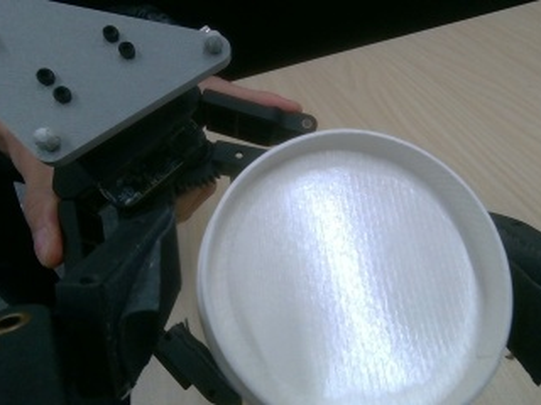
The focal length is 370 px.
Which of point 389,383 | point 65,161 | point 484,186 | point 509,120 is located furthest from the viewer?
point 509,120

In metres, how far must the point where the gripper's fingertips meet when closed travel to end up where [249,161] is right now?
0.06

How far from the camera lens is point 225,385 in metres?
0.14

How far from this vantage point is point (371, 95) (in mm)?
372

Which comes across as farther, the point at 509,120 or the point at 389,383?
the point at 509,120

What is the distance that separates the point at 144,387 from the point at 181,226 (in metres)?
0.12

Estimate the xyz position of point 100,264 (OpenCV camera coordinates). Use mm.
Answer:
(-31, 11, 68)

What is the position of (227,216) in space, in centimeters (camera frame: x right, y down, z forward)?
(-1.0, 0.3, 8.2)

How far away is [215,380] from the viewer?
0.450 feet

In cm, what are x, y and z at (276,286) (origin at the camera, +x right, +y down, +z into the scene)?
(0.1, 1.8, 7.8)

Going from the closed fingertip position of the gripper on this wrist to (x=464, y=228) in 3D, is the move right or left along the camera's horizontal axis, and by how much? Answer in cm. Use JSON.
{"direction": "right", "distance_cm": 3.1}

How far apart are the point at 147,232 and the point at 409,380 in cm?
6.1

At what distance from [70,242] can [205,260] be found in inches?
3.76

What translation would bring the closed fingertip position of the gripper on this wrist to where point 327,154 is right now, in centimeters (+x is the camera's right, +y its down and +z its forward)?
(0.1, -2.0, -2.3)

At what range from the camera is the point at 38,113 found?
10.4 cm

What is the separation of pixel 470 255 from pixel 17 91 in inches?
4.90

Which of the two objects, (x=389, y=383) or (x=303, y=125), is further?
(x=303, y=125)

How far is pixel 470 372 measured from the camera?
2.77 inches

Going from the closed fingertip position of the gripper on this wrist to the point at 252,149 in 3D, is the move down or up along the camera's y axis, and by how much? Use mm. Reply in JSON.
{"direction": "up", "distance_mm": 32}

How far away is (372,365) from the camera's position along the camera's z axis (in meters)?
0.07

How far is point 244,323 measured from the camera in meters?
0.07

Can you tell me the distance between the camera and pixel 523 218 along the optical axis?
252mm

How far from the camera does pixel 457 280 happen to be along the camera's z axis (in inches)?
3.10

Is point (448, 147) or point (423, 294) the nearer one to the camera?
point (423, 294)

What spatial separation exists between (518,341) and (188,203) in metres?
0.14

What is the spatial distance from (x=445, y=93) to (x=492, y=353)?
0.34 meters

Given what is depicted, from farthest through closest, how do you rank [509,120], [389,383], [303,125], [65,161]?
[509,120] > [303,125] > [65,161] > [389,383]
